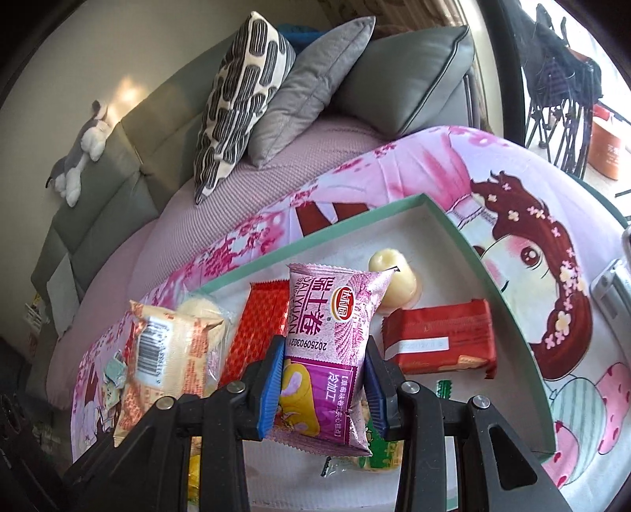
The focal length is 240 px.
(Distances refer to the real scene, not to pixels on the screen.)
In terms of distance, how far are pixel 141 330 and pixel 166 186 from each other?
90.5 centimetres

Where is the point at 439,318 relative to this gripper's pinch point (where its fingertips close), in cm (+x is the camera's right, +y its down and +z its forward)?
(7.3, -1.2, 0.5)

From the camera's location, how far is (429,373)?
138mm

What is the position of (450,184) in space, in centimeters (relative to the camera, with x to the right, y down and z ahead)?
(14.3, -10.3, 22.5)

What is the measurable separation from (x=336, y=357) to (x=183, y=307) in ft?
0.600

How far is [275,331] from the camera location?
20.0 centimetres

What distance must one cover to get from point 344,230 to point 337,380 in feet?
0.514

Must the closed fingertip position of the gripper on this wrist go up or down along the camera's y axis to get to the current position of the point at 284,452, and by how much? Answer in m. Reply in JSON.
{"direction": "down", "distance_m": 0.094}

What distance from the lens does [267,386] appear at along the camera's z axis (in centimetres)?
8.1

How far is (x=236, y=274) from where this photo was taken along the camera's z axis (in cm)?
25.2

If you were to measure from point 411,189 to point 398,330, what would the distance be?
17.5 cm

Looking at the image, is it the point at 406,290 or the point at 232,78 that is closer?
the point at 406,290

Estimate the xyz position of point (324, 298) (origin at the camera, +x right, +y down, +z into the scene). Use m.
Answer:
(0.002, 0.009, 0.113)

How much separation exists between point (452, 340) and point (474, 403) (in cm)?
6.5

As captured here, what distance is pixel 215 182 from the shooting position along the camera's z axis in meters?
0.449

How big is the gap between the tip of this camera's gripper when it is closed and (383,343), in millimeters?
59

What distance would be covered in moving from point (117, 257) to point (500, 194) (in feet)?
3.799

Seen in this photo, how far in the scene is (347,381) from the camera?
0.095m

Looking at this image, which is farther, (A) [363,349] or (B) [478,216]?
(B) [478,216]

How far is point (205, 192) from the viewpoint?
457 mm

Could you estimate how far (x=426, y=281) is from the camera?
0.180 meters

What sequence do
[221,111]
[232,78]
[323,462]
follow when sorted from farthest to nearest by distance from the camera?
[221,111] → [232,78] → [323,462]

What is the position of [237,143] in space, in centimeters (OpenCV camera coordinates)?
(-16.7, -27.1, 41.5)

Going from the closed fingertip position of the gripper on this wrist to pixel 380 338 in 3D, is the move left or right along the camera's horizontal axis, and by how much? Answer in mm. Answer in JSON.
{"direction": "right", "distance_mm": 43}

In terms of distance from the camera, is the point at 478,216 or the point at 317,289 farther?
the point at 478,216

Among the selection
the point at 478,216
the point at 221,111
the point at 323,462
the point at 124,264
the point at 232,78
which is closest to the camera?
the point at 323,462

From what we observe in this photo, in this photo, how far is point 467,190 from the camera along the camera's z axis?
0.687 ft
